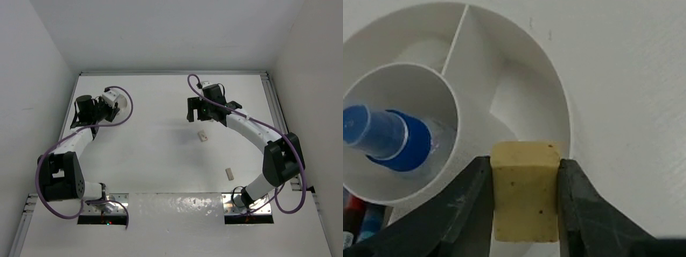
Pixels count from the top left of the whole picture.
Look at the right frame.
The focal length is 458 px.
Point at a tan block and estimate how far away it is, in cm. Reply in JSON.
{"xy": [526, 205], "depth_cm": 13.7}
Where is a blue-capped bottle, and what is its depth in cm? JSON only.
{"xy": [380, 138], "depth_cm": 15.4}
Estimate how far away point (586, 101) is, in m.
0.296
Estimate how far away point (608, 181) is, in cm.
28.0
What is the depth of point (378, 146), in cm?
15.5
